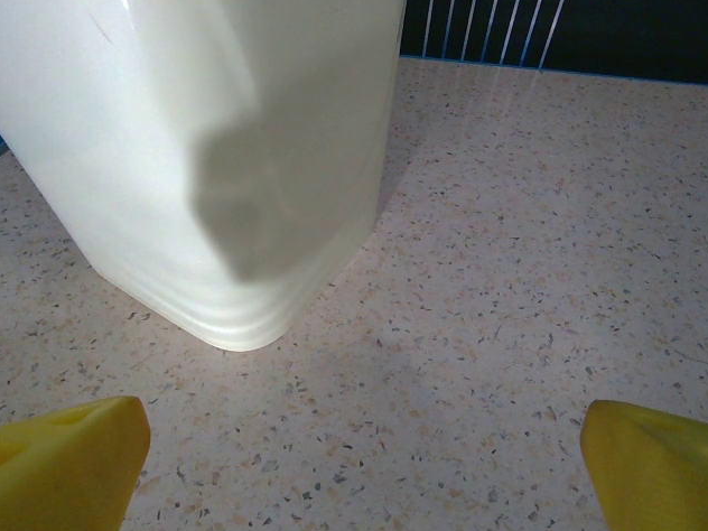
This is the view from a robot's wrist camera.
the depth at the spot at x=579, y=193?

0.267 m

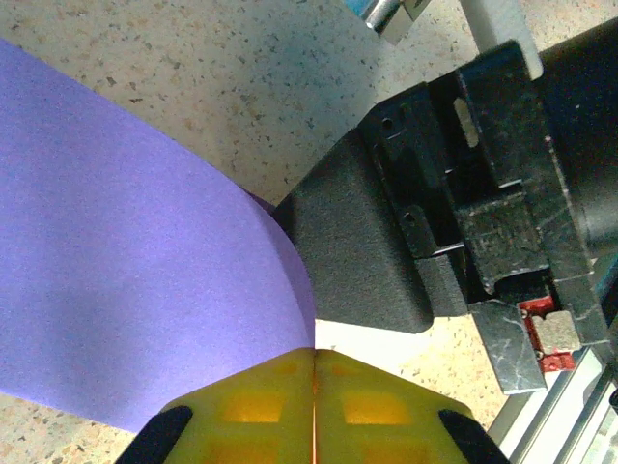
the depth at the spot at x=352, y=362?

0.081 m

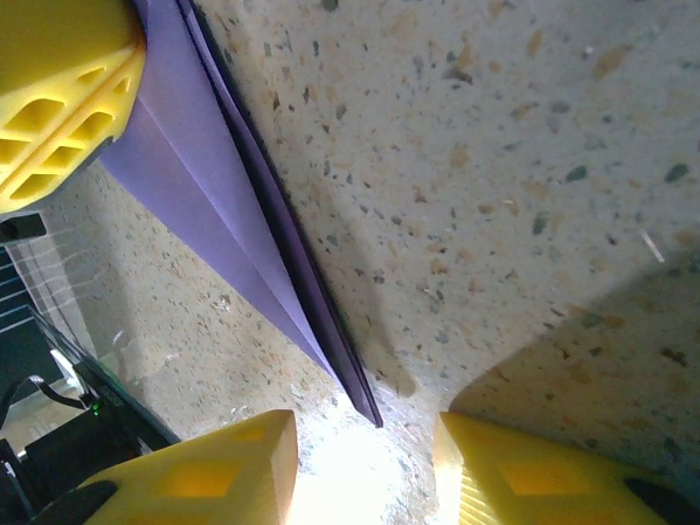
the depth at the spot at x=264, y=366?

0.142 m

